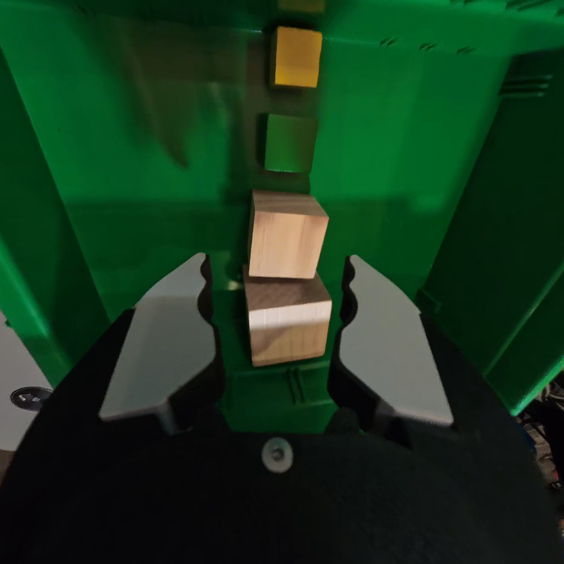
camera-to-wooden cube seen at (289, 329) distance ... 17 centimeters
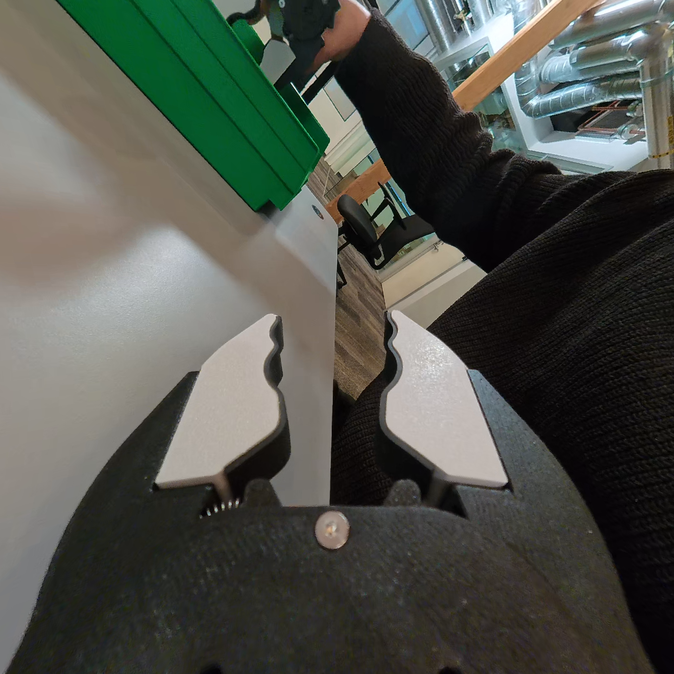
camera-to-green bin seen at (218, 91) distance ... 26 centimeters
